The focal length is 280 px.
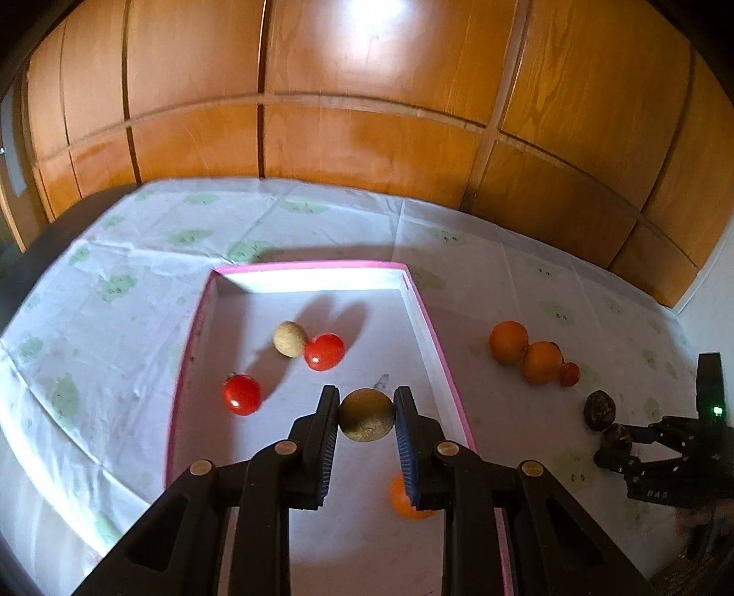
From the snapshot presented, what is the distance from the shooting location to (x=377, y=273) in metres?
0.262

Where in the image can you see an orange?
(404,502)

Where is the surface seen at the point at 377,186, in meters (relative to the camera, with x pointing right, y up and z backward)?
(0.022, 0.231, -0.451)

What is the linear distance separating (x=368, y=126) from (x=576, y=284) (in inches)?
16.92

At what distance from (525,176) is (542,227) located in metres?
0.109

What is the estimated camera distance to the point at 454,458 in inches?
2.79

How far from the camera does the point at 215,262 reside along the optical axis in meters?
0.279

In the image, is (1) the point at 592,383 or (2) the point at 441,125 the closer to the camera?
(1) the point at 592,383

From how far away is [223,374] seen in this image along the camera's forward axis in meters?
0.194

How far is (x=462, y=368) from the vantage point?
0.233 m

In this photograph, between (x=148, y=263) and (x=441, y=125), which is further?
(x=441, y=125)

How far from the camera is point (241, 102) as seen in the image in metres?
0.349

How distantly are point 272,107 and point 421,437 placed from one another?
512 millimetres

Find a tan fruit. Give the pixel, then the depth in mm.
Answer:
(290, 338), 200 mm

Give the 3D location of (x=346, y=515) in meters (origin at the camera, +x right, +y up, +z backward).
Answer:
(-0.011, -0.121, -0.143)

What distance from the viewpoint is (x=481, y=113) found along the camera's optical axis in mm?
321

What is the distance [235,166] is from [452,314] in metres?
0.477

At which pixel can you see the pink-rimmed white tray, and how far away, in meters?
[415, 302], 0.240 meters

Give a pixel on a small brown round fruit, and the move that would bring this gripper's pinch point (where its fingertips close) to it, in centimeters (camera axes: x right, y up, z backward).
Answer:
[367,414], offset (0.1, -0.3, 2.1)

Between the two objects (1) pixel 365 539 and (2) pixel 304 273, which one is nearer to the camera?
(1) pixel 365 539

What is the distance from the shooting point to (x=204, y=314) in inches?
8.25
